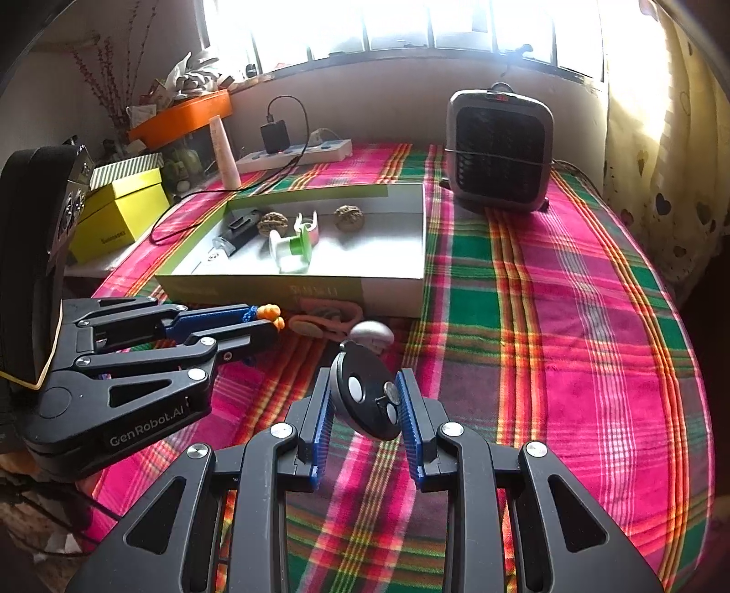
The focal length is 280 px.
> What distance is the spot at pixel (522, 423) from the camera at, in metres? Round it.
0.13
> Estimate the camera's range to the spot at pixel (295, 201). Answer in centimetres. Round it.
29
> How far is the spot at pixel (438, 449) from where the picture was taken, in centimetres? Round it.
7
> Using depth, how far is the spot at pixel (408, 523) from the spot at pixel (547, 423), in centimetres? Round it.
9
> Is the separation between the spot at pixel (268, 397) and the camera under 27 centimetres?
Yes.
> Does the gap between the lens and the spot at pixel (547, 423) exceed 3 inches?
Yes.
